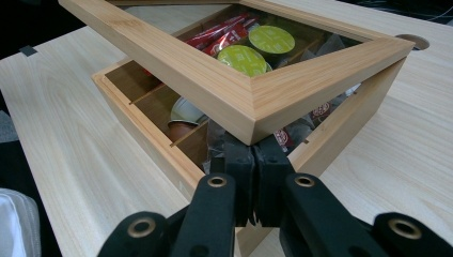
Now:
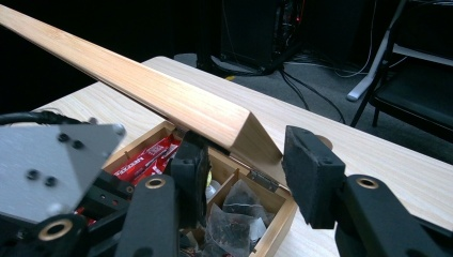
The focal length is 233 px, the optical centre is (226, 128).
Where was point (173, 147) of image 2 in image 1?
[250, 20]
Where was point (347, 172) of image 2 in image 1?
[448, 66]
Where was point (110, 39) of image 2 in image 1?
out of view
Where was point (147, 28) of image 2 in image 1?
out of view
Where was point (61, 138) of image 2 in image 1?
moved
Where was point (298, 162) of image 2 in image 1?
on the gripper
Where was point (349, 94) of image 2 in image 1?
hidden
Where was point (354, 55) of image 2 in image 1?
out of view
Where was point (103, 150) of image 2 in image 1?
moved
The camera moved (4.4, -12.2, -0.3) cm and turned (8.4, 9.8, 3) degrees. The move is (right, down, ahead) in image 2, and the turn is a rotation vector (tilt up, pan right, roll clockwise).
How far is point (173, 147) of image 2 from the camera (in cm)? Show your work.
Match in image 1: (250, 20)
Lens distortion: small
Corrected for the turn = (250, 20) rotated by (-8.4, -9.8, -3) degrees = (205, 59)
Parallax in y = 59 - 147 = -88 px
Pixels from centre = 59 - 128 = -69 px
Depth = (focal length × move down - pixels from centre × move ahead) / parallax = (233 × (-12.2) - (-69) × (-0.3)) / (-88) = (-2842.6 - 20.7) / (-88) = -2863.3 / (-88) = 32.5 cm
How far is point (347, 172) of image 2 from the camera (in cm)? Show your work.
Match in image 1: (448, 66)
Lens distortion: small
Corrected for the turn = (448, 66) rotated by (-8.4, -9.8, -3) degrees = (375, 98)
Parallax in y = 98 - 172 = -74 px
Pixels from centre = 98 - 128 = -30 px
Depth = (focal length × move down - pixels from centre × move ahead) / parallax = (233 × (-12.2) - (-30) × (-0.3)) / (-74) = (-2842.6 - 9) / (-74) = -2851.6 / (-74) = 38.5 cm
